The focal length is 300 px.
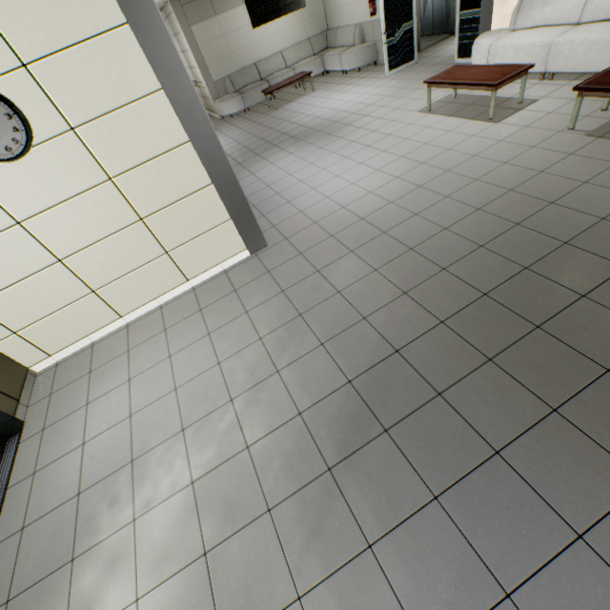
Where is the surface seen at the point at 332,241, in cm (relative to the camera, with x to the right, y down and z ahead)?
(36, -85, 410)

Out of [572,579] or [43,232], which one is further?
[43,232]

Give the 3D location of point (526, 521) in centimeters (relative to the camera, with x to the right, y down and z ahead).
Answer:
(125, 123, 172)

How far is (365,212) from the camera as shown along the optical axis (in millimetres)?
4344

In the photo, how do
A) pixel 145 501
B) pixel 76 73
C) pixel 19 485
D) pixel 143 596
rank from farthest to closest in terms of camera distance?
1. pixel 19 485
2. pixel 76 73
3. pixel 145 501
4. pixel 143 596

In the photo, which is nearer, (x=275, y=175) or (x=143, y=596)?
(x=143, y=596)

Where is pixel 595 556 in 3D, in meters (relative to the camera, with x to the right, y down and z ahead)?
(1.49, 1.29, 1.56)

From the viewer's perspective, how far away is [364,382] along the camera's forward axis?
8.47 ft

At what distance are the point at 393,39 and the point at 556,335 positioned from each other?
370 inches

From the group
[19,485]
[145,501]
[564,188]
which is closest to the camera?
[145,501]

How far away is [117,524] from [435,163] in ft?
18.7

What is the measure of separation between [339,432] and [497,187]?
3.60 m

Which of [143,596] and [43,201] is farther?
[43,201]

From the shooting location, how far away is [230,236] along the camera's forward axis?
419cm

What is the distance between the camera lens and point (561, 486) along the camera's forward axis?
178 cm

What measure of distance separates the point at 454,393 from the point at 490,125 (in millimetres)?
4896

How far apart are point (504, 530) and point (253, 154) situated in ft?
26.4

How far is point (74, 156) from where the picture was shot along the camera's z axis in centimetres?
302

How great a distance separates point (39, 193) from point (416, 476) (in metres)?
4.20

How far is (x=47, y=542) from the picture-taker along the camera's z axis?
245 cm

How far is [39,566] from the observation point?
7.68 feet

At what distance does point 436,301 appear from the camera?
2.93 metres

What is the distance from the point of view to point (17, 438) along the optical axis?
330 centimetres
